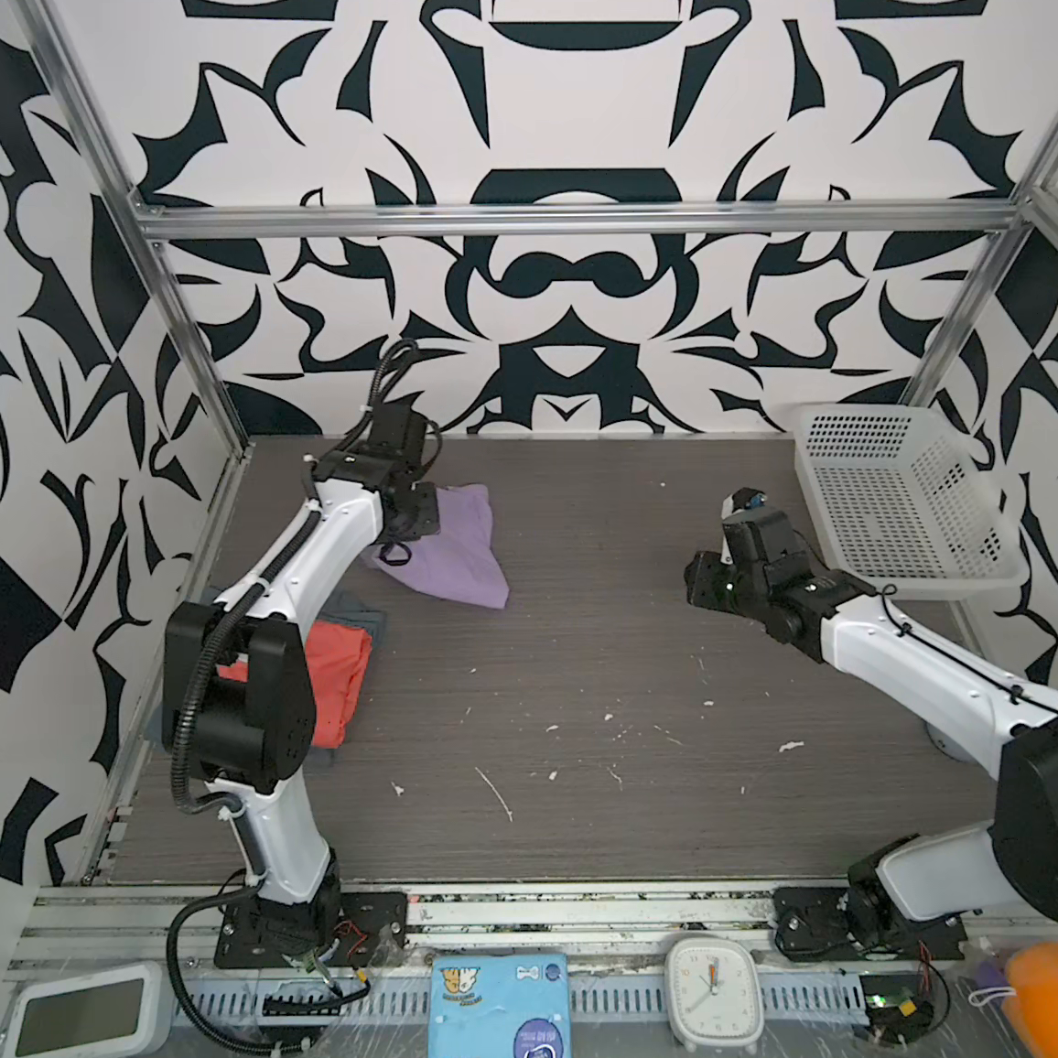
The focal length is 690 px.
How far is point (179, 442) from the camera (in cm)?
110.3
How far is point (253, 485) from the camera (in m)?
1.203
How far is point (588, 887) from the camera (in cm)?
78.8
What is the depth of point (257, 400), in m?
1.217
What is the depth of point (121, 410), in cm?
97.0
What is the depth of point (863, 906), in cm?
66.5
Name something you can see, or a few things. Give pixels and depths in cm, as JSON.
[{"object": "aluminium frame", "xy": [1028, 215], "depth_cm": 91.4}, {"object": "white plastic basket", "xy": [900, 505], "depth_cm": 113.9}]
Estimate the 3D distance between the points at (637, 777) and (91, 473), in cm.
78.8
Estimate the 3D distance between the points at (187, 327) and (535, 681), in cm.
75.9
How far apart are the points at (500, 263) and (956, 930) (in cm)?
100.3
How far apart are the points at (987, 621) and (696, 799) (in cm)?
54.9
